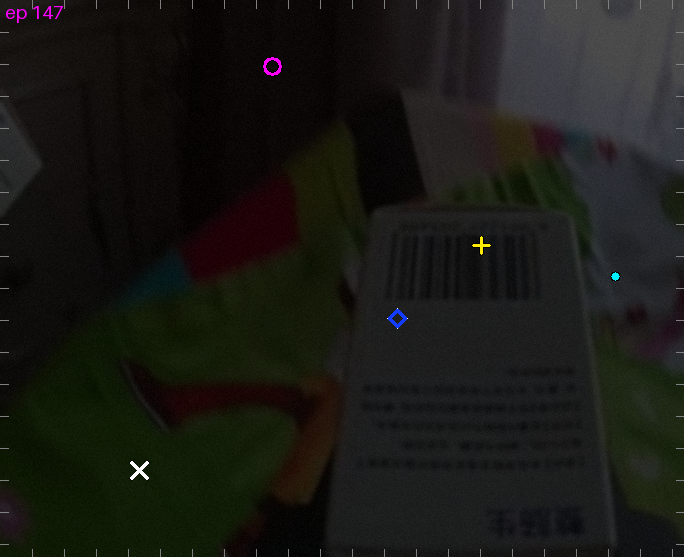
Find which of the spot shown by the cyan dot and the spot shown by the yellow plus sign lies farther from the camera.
the spot shown by the cyan dot
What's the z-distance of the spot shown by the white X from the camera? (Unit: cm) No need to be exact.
~26 cm
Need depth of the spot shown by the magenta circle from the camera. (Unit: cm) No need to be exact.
~58 cm
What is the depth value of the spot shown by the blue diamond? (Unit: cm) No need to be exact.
~11 cm
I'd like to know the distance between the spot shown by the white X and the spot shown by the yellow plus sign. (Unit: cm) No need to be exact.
~21 cm
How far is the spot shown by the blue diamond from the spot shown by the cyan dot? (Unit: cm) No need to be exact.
~39 cm
